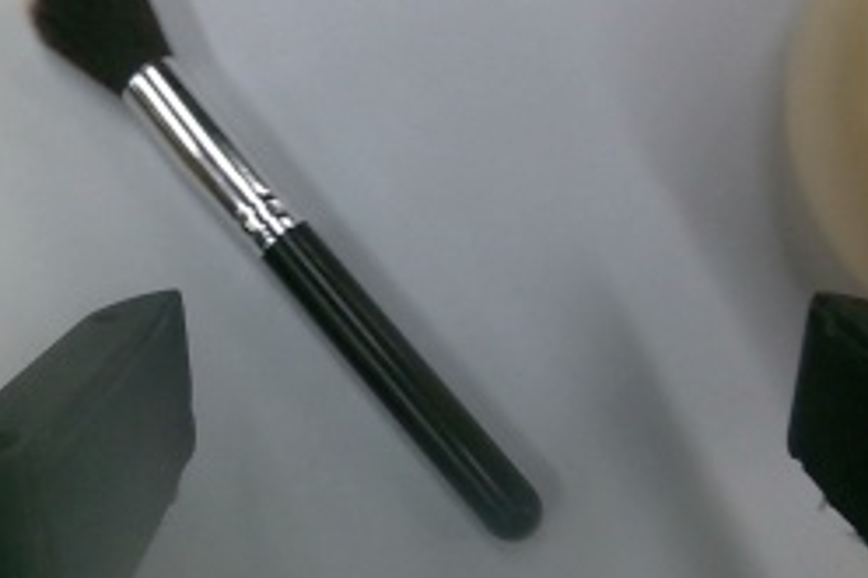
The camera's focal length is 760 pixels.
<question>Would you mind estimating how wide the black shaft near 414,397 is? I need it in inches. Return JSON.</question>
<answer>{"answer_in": 0.4}</answer>
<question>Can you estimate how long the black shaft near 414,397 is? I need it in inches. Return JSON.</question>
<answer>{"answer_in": 2.9}</answer>
